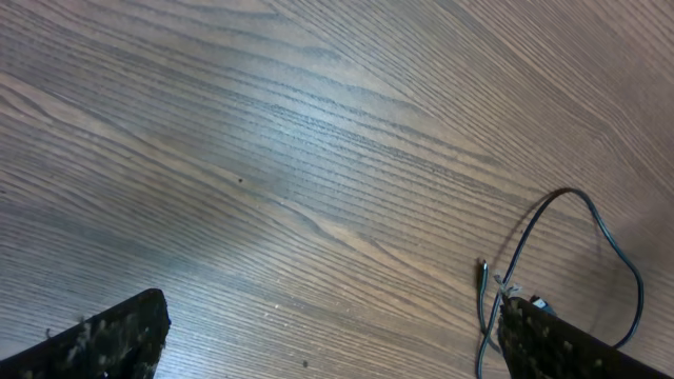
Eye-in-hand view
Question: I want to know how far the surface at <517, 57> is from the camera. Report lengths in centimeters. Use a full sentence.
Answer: Relative to the camera, the surface at <517, 57> sits at a depth of 32.0 centimeters.

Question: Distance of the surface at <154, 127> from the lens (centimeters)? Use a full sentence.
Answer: The surface at <154, 127> has a depth from the camera of 23.4 centimeters.

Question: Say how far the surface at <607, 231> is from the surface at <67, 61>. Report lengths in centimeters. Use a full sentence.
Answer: The estimated distance from the surface at <67, 61> to the surface at <607, 231> is 53.9 centimeters.

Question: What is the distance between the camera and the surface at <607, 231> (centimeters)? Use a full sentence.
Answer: The z-distance from the camera to the surface at <607, 231> is 40.1 centimeters.

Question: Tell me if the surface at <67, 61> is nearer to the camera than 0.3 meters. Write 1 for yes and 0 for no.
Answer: 1

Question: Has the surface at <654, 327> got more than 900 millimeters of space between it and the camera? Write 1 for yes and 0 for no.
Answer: 0

